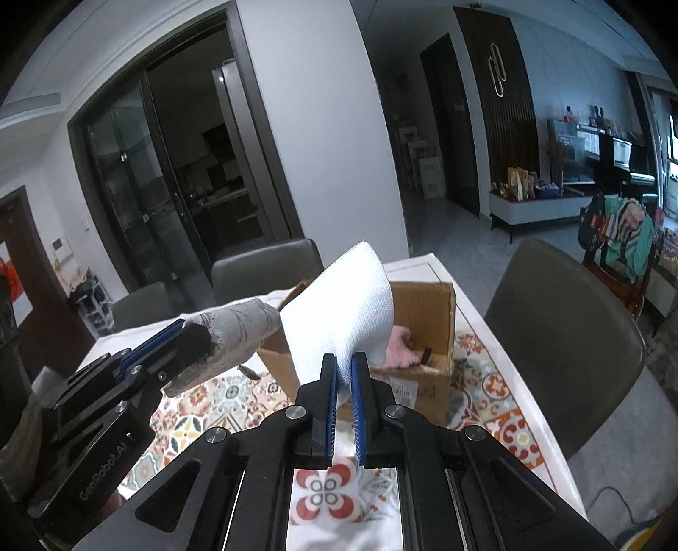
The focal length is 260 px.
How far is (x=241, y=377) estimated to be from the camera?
466 mm

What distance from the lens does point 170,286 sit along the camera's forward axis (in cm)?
169.4

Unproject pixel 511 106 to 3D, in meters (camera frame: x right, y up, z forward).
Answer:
(1.530, 1.688, 1.545)

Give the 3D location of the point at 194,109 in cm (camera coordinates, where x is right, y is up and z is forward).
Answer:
(-198.0, 243.8, 242.8)

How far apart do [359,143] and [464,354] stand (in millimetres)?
1187

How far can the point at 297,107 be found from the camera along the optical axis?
106.5 cm

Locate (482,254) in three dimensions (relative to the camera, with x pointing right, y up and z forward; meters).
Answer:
(1.143, 0.309, 1.914)

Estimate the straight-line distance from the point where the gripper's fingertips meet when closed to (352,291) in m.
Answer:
0.04

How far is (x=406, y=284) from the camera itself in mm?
339

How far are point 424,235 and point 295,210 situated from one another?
58.57 inches

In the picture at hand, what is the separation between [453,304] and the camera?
0.930ft

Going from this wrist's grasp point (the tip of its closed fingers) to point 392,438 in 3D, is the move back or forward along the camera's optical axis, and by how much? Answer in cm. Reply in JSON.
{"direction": "back", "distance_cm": 6.0}

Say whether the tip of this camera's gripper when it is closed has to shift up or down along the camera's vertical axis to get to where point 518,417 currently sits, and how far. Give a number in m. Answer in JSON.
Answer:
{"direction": "down", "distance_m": 0.136}

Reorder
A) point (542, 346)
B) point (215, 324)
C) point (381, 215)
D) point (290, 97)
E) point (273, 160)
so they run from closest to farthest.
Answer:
point (215, 324)
point (542, 346)
point (290, 97)
point (273, 160)
point (381, 215)

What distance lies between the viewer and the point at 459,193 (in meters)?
2.85

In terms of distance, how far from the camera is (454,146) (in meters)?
2.52

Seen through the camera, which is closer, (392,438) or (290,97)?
(392,438)

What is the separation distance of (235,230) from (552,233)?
12.326 ft

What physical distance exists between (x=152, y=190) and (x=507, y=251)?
2731 mm

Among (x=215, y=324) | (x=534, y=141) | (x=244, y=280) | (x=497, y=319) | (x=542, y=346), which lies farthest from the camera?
(x=534, y=141)

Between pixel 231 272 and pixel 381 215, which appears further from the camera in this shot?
pixel 381 215

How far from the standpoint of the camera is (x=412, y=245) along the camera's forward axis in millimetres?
2311

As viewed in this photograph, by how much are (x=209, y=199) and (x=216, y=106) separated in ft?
4.41

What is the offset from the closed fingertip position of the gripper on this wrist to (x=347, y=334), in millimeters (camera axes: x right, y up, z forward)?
(1, 17, -8)

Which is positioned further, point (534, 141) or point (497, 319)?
point (534, 141)

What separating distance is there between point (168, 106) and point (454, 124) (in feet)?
12.27

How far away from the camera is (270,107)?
1.05 meters
